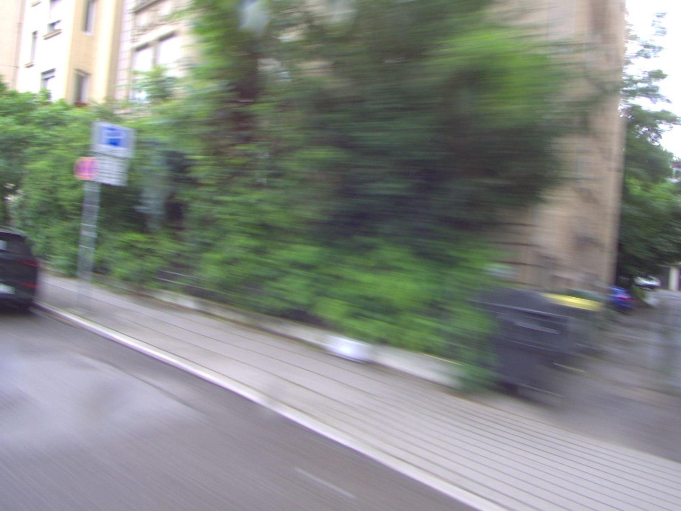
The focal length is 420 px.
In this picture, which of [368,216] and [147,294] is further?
[147,294]

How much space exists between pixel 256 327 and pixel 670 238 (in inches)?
1148

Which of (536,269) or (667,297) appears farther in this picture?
(667,297)

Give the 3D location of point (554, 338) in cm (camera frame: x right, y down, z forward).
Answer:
(275, 103, 527)

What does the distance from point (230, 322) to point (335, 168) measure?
3.92m

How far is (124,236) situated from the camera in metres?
11.4

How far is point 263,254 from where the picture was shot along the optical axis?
829cm

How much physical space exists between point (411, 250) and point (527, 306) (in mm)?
1784

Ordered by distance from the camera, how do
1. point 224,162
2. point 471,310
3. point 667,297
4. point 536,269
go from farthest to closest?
1. point 667,297
2. point 224,162
3. point 536,269
4. point 471,310

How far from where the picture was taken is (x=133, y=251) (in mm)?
11316

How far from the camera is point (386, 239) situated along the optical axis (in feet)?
21.3

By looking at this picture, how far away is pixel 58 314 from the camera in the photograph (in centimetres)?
763

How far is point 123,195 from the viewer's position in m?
11.5

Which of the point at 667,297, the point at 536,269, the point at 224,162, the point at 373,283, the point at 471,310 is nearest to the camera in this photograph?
the point at 471,310

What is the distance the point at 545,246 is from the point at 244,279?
6723 millimetres

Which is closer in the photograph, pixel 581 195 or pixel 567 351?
pixel 567 351

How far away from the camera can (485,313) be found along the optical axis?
5.66 metres

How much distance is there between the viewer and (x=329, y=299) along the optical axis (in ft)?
23.4

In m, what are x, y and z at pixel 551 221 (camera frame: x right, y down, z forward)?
(5.06, -0.79, 9.89)

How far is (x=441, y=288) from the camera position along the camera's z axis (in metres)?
5.70

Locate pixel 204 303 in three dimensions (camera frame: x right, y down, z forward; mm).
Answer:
(-2893, 980, 9022)

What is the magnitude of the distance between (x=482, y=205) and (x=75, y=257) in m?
11.9

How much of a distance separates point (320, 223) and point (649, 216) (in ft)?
91.3
